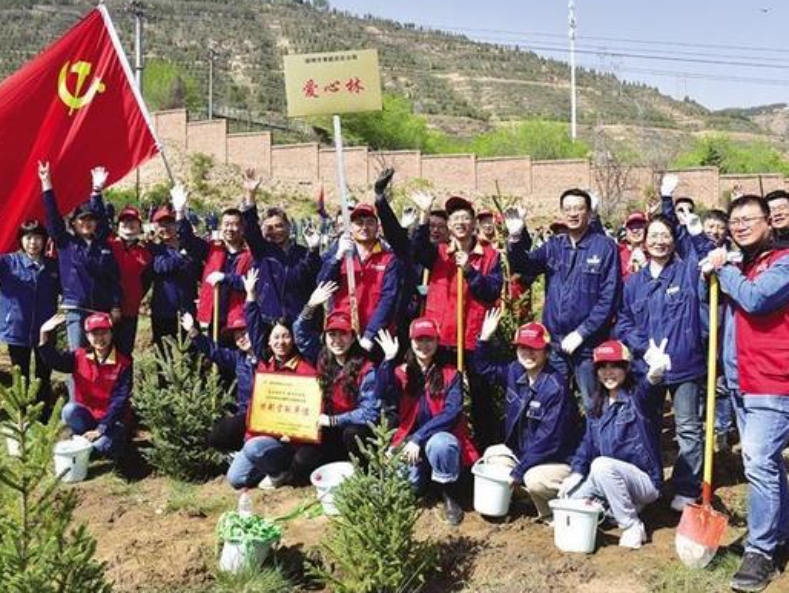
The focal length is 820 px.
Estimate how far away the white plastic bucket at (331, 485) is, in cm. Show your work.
Edges: (332, 462), (332, 515)
Physical span ≈ 35.7 cm
Span in pixels = 515 - 462 = 53 px
Distance from the camera = focal length × physical span / span in pixels = 820 × 35.7 / 53 = 552.3 cm
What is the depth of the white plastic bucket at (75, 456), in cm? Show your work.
Edges: (73, 436), (73, 483)
Physical span ≈ 36.4 cm
Span in pixels = 483 - 436 = 47 px
Distance from the camera = focal length × physical span / span in pixels = 820 × 36.4 / 47 = 635.1 cm
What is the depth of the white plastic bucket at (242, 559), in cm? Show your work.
Edges: (219, 555), (269, 555)
Physical span ≈ 28.4 cm
Span in pixels = 269 - 219 = 50 px
Distance from the camera = focal length × physical span / span in pixels = 820 × 28.4 / 50 = 465.8 cm
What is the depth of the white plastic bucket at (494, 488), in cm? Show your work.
Edges: (492, 460), (492, 518)
Physical span ≈ 37.9 cm
Span in pixels = 518 - 460 = 58 px
Distance from the camera = focal length × physical span / span in pixels = 820 × 37.9 / 58 = 535.8 cm
